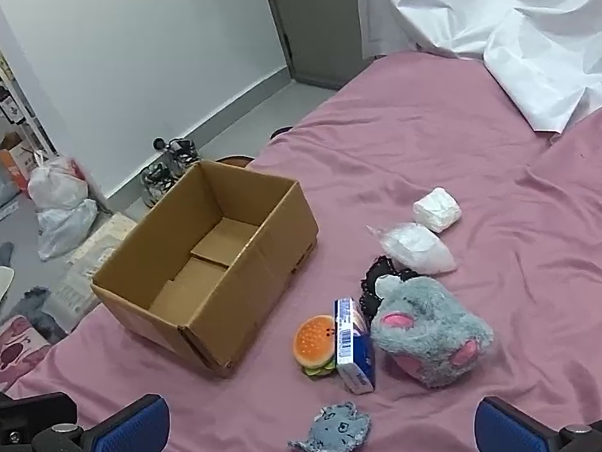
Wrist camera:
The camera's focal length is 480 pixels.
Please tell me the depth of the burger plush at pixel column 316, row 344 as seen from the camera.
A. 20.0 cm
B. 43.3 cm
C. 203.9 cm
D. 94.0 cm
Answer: B. 43.3 cm
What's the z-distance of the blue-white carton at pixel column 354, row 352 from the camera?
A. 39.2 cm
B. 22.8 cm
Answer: A. 39.2 cm
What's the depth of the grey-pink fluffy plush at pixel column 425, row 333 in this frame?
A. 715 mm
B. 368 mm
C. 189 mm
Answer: B. 368 mm
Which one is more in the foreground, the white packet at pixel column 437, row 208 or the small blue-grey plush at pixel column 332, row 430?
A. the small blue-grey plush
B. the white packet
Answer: A. the small blue-grey plush
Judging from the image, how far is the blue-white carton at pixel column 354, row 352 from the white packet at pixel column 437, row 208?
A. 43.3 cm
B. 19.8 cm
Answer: B. 19.8 cm
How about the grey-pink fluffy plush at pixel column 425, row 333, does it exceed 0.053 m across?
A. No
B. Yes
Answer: B. Yes
